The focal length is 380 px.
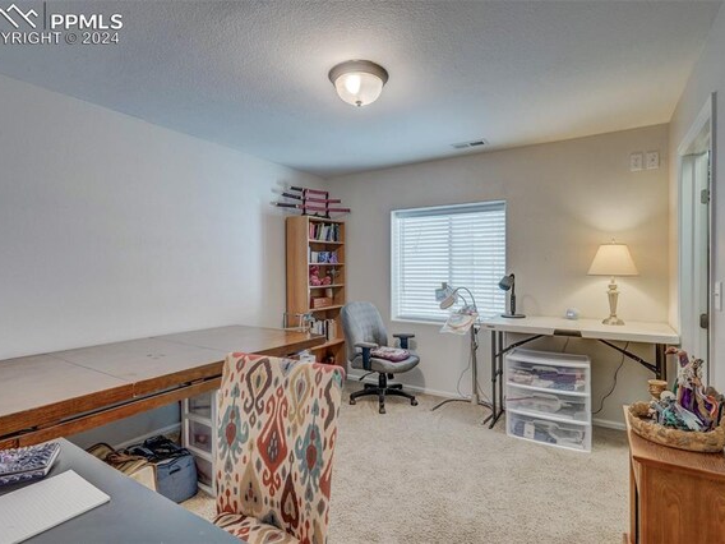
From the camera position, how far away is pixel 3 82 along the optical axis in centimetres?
221

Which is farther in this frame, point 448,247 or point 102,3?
point 448,247

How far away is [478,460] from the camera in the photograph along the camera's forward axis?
100 inches

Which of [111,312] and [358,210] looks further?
[358,210]

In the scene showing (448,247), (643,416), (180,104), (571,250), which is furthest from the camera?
(448,247)

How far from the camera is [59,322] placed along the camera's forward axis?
8.06 ft

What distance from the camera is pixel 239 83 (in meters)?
2.30

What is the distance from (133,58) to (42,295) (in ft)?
5.00

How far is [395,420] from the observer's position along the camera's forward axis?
3228 millimetres

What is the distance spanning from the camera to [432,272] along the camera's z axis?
4.07 m

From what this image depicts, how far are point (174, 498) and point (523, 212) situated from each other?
339cm

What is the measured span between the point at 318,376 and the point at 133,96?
2.37 m

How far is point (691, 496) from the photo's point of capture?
1237mm

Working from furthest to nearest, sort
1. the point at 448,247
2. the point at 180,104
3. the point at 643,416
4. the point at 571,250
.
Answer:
the point at 448,247
the point at 571,250
the point at 180,104
the point at 643,416

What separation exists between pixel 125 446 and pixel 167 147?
2.25m

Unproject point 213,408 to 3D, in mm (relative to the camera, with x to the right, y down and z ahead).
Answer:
(-862, 792, 2220)

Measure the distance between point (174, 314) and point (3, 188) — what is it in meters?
1.32

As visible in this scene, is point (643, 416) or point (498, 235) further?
point (498, 235)

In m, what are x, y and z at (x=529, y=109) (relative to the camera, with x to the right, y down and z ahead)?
(1.17, -1.14, 2.62)

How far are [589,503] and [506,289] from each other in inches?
64.9

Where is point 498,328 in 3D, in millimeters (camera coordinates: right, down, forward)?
(1094, 456, 2997)

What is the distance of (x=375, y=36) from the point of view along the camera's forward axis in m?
1.82

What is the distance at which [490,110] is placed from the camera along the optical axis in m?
2.64
